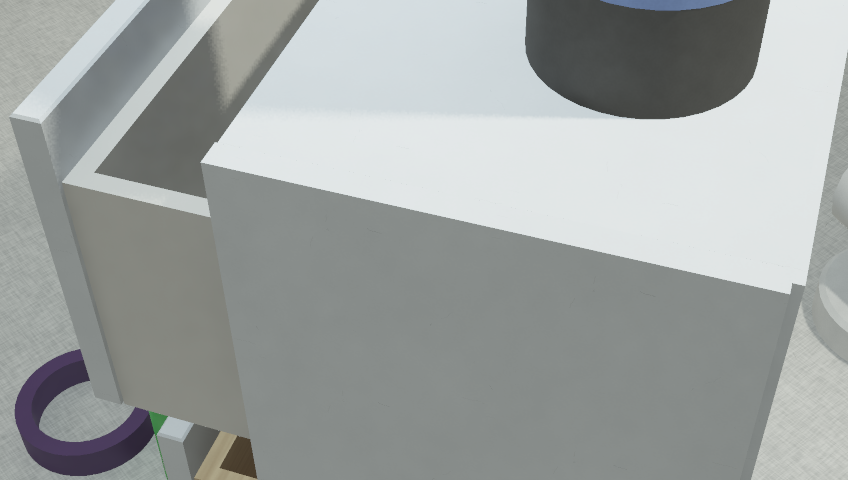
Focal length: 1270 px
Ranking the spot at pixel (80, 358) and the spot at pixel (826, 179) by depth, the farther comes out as the spot at pixel (826, 179).
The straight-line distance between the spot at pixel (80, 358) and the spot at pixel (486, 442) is 58.6cm.
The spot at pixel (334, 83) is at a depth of 40.8cm.
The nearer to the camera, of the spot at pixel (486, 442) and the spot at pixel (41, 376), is the spot at pixel (486, 442).
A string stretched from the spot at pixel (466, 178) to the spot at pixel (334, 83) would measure 6.2cm.
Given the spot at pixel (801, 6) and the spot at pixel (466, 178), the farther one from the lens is the spot at pixel (801, 6).
